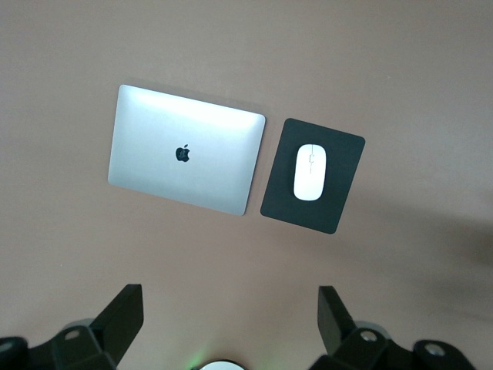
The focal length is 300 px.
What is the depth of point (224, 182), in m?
0.620
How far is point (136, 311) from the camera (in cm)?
14.4
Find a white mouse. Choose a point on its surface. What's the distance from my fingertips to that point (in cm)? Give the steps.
Where the fingertips would meet: pixel (230, 301), depth: about 16.4 cm
White mouse: pixel (310, 158), depth: about 58.1 cm
Ahead = object depth - fingertip depth = 58.1 - 16.4 = 41.7 cm
Right of the fingertips: about 13.1 cm
Down from the fingertips: about -12.0 cm
Straight-line distance = sqrt(ahead^2 + right^2 + down^2) = sqrt(41.7^2 + 13.1^2 + (-12.0)^2) = 45.3 cm
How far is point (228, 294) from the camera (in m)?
0.675
